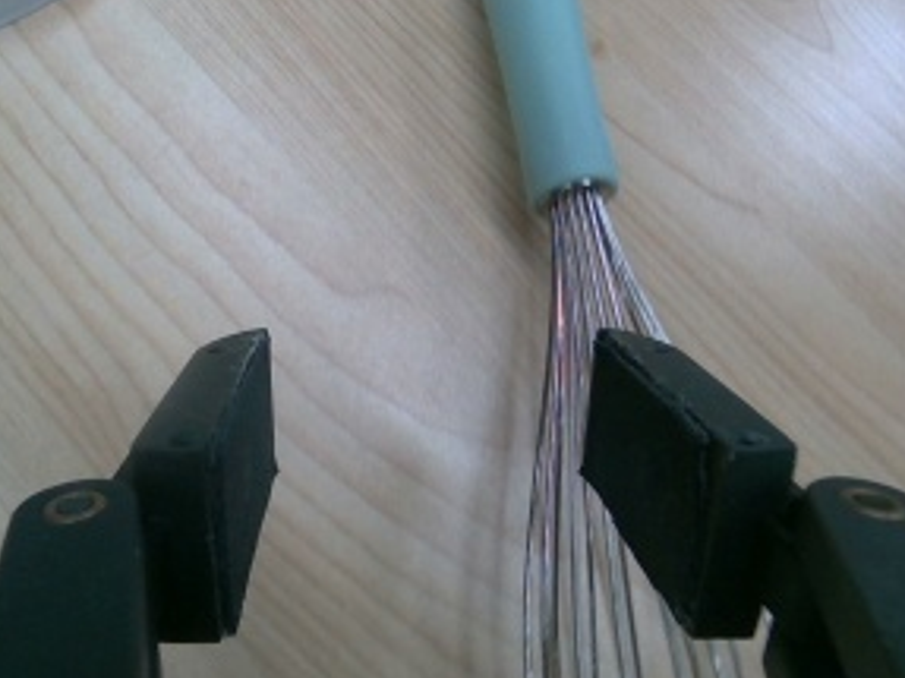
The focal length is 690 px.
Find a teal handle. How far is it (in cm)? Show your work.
Pixel: (534, 20)
Edge pixels: (509, 97), (592, 79)
Apparent size = √((592 − 509)² + (97 − 79)²) = 85 px
Physical size ≈ 2.1 cm
Depth = focal length × physical size ÷ apparent size = 690 × 2.1 ÷ 85 = 17.0 cm
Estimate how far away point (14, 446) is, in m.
0.156
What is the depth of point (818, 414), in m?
0.185
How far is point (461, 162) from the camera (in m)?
0.186
